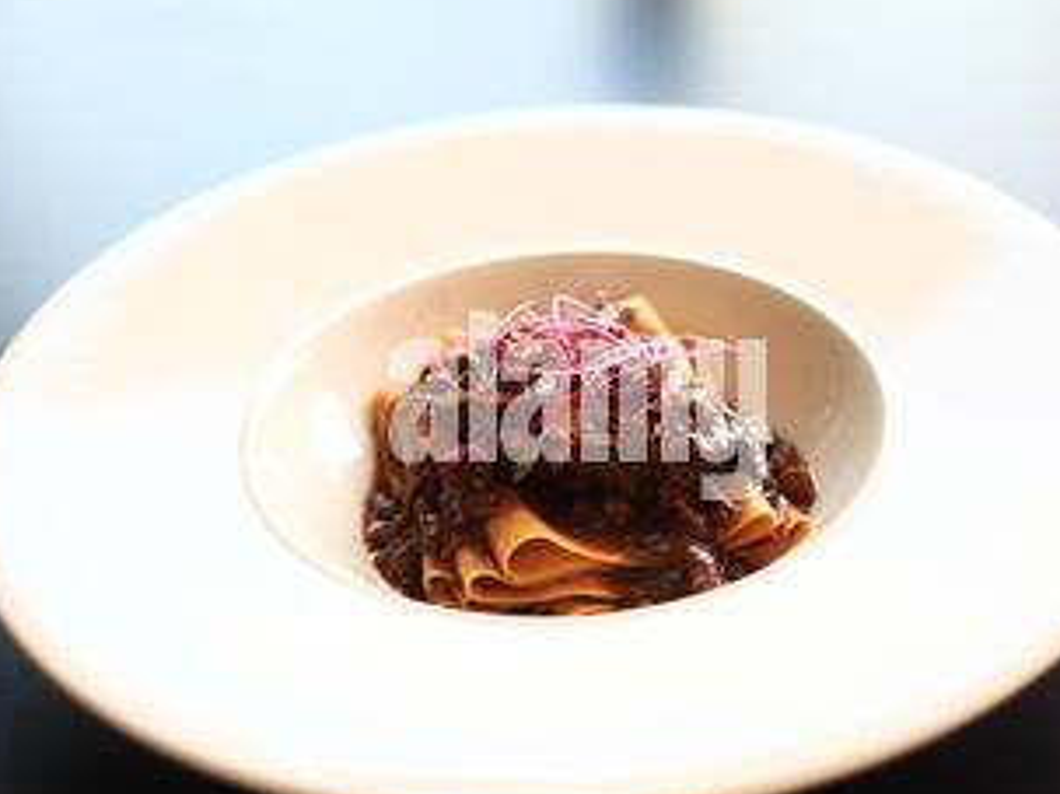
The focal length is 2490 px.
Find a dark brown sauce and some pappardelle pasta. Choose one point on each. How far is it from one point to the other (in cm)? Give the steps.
Dark brown sauce: pixel (585, 501), depth: about 62.1 cm
Pappardelle pasta: pixel (575, 470), depth: about 61.7 cm
Difference across the image: about 0.8 cm
Depth difference = 62.1 - 61.7 = 0.4 cm
Total distance = sqrt(difference across the image^2 + depth difference^2) = sqrt(0.8^2 + 0.4^2) = 0.9 cm
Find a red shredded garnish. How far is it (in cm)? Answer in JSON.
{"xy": [585, 341], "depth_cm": 63.2}
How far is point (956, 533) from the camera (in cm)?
54.9
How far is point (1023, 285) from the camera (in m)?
0.620
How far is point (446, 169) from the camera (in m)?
0.705
